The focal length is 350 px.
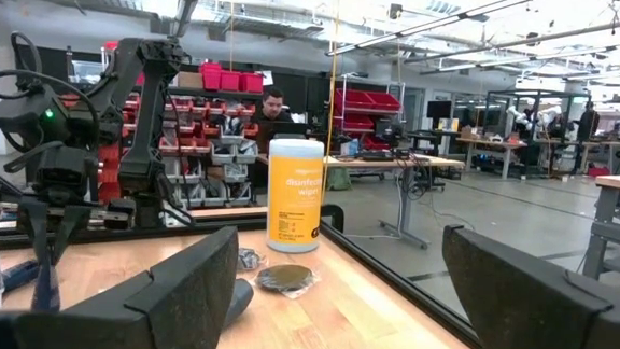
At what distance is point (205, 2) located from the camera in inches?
195.39

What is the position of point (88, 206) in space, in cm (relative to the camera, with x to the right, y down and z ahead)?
(-29.5, 4.2, 45.6)

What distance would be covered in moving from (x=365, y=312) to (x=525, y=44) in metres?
6.29

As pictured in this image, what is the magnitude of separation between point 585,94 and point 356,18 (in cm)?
364.9

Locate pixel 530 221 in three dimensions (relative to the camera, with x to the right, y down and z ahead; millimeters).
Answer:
(2494, 532, 3937)

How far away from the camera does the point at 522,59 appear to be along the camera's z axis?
5627 mm

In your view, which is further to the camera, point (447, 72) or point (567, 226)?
point (447, 72)

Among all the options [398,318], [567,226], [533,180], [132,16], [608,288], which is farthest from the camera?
[533,180]

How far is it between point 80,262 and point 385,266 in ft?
1.69

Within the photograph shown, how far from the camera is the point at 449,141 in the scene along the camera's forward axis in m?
5.85

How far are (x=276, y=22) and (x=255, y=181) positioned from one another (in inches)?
140.54

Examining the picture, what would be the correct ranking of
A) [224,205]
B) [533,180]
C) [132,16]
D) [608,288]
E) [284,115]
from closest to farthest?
[608,288]
[224,205]
[284,115]
[132,16]
[533,180]

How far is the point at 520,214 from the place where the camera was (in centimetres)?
416.3

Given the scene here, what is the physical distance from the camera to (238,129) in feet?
7.62

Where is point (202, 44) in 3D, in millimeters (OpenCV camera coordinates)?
(-1600, -1935, 5197)

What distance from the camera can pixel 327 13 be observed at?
5138 mm

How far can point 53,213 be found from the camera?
431mm

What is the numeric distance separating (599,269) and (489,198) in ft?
8.67

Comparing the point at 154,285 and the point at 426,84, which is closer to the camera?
the point at 154,285

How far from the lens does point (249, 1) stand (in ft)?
15.86

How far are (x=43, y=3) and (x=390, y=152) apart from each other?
4679 millimetres

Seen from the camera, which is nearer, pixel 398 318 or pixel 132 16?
pixel 398 318

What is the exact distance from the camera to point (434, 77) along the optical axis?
5.87 metres
